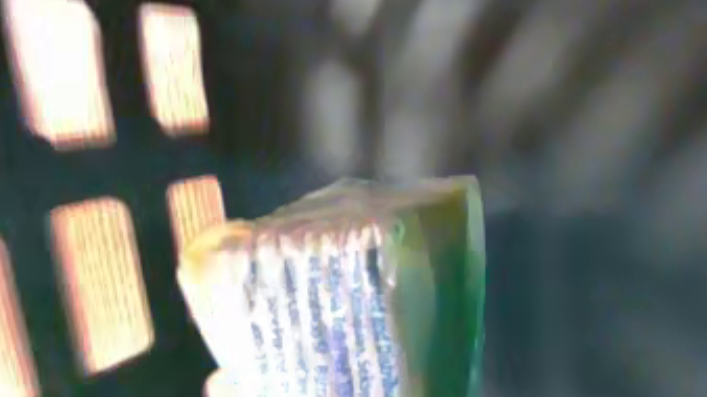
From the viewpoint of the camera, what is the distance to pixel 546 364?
0.128 metres

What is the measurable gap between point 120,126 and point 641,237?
0.089 meters

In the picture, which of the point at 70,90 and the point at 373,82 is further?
the point at 373,82

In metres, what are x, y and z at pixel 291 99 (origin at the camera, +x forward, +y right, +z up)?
(0.135, -0.012, 0.019)

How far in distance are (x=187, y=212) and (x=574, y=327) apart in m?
0.074

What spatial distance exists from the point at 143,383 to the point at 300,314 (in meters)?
0.055

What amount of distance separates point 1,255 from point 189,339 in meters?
0.037

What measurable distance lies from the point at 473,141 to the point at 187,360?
0.213 feet

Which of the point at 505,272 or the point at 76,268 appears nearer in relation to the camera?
the point at 76,268

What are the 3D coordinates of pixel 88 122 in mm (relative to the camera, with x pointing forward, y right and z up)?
(104, -39, 11)

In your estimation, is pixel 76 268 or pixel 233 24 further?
pixel 233 24

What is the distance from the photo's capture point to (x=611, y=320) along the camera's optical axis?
0.122m

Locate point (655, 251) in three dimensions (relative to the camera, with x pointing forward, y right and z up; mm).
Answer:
(117, 53, -9)

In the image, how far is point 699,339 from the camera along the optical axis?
11.6 cm

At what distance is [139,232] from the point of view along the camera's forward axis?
4.35 inches

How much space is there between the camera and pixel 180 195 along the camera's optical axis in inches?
4.67

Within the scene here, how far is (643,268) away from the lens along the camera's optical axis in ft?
0.388

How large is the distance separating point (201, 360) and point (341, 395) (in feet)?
0.202

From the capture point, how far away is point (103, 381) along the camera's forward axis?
4.05 inches

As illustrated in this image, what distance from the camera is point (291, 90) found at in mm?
134

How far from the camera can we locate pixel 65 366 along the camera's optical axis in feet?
0.320
